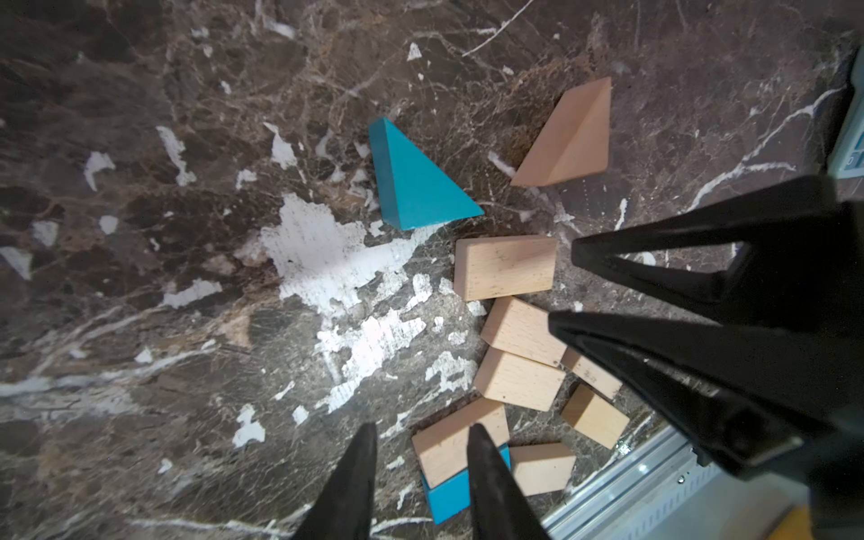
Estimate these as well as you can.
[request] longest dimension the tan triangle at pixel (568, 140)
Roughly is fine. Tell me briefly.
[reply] Around 52 mm, longest side.
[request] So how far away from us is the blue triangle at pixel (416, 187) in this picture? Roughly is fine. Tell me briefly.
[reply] The depth is 120 mm.
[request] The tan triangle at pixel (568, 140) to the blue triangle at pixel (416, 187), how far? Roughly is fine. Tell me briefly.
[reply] About 82 mm.
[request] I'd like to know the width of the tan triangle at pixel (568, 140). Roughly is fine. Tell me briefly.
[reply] Something like 37 mm.
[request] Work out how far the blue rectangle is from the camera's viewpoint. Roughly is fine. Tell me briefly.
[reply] That's 193 mm.
